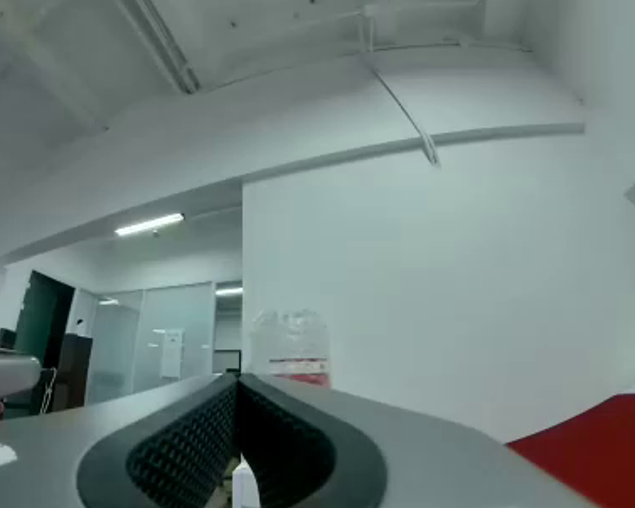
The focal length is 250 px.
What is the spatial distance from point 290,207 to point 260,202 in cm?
16.8

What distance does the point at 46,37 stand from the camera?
87.2 centimetres

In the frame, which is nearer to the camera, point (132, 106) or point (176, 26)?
point (176, 26)

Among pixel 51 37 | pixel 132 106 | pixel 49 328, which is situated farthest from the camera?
pixel 49 328

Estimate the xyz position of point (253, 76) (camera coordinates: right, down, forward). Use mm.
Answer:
(-426, -1405, 1707)

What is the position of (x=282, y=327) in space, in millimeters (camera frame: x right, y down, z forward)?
(-97, 215, 732)

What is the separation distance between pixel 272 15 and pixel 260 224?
1653 mm

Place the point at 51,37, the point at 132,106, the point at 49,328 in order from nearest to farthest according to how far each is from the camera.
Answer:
the point at 51,37 → the point at 132,106 → the point at 49,328

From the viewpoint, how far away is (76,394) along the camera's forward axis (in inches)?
38.35

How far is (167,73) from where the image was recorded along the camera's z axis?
1.535 m

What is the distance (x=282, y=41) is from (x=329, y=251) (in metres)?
1.781

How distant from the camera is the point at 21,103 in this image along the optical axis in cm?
119.9

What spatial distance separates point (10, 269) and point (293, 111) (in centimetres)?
398.6

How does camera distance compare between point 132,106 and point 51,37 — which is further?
point 132,106

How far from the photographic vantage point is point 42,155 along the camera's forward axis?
1.818 meters

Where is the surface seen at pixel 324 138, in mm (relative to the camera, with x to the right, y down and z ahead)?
(58, -617, 1325)

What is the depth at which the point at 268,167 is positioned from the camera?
1.287 metres

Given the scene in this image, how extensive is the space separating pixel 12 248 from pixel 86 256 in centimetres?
186.6

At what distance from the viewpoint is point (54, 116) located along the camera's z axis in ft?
5.013

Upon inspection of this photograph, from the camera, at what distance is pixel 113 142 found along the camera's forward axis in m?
1.692

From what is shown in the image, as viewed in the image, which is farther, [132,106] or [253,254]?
[132,106]

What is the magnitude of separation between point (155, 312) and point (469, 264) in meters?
3.524

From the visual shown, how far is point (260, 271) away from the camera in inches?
43.69
